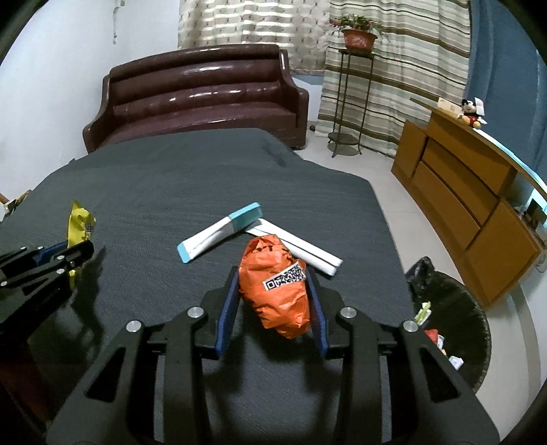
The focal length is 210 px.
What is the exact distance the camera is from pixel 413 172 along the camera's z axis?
1226mm

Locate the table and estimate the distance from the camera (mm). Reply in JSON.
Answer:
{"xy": [171, 178], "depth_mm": 275}

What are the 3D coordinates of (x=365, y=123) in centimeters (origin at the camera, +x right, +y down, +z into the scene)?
(84.6, -91.6, 166.3)

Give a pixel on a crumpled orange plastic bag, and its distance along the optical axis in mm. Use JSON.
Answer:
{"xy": [270, 291], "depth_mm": 101}

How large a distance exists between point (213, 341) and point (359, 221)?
0.197m

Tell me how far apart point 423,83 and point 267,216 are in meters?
1.915

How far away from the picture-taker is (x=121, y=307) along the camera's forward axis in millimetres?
131

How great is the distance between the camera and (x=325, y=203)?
0.239 meters

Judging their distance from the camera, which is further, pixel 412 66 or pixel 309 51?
pixel 309 51

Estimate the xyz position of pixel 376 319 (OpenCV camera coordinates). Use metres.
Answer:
(0.080, 0.075, 0.136)

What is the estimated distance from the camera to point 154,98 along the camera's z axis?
146.6 cm

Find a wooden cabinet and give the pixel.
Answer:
[472, 205]

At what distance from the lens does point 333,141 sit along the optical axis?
1650 millimetres

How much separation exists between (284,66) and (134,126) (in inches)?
58.02

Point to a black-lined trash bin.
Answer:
(455, 318)

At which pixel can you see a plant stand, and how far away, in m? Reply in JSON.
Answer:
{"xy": [344, 138], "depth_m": 1.678}

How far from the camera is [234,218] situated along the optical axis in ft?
0.611

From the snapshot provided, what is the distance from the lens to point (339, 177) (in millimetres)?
290

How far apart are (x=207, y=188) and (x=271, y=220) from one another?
102mm

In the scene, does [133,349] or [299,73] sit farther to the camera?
[299,73]

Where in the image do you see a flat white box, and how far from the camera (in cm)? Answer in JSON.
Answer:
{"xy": [301, 250], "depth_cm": 17.5}

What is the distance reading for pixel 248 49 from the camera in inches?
57.71

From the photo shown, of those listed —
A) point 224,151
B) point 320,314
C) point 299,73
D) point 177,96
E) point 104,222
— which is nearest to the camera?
point 320,314
